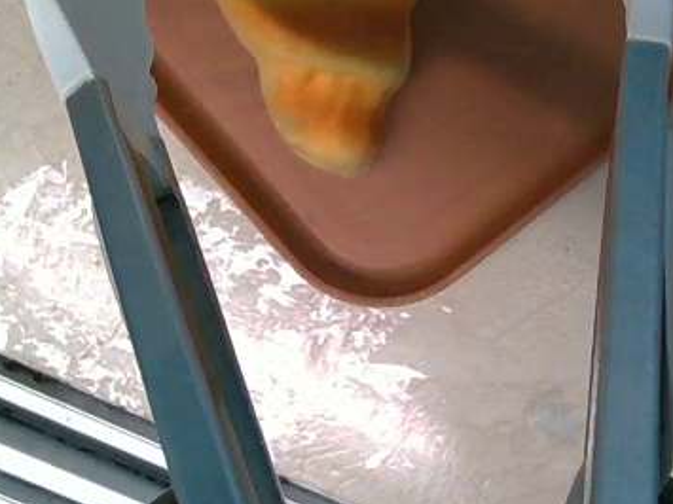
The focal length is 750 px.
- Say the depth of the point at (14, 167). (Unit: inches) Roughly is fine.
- 9 inches.
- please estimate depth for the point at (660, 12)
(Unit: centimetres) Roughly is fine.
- 11 centimetres.
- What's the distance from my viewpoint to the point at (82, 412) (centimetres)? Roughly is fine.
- 25 centimetres.
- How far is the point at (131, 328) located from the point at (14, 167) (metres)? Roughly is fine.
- 0.17 metres.
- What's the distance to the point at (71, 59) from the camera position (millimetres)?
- 116 millimetres.
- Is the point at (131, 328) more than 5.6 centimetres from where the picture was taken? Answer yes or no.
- Yes.
